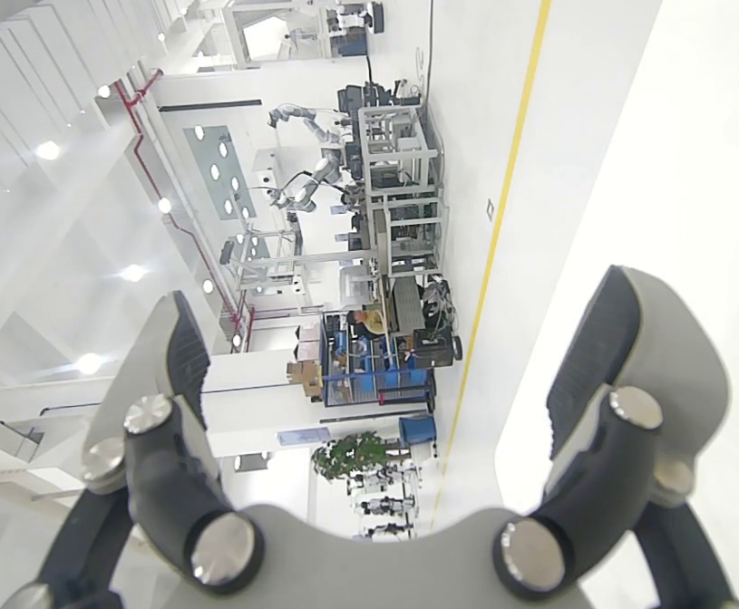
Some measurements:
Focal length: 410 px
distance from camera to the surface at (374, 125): 404.1 centimetres
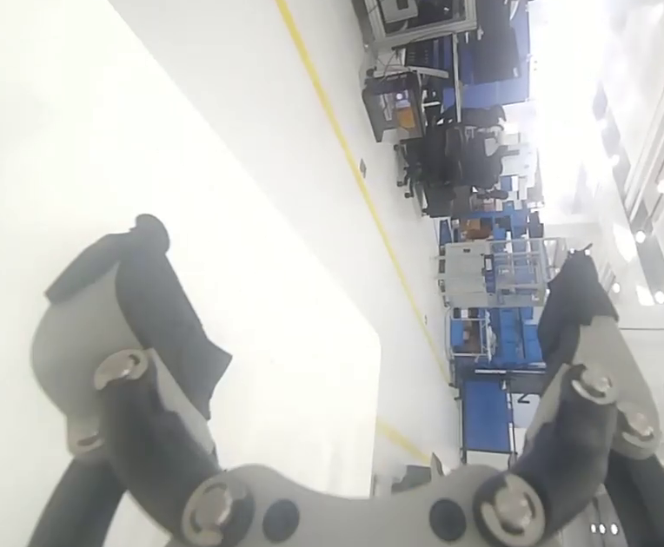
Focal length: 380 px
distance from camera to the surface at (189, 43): 133.8 centimetres
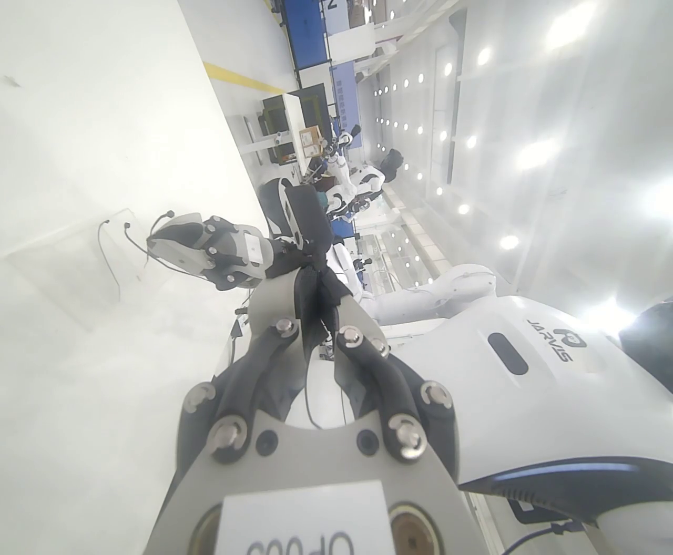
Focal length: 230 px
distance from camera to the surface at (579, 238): 332.8 centimetres
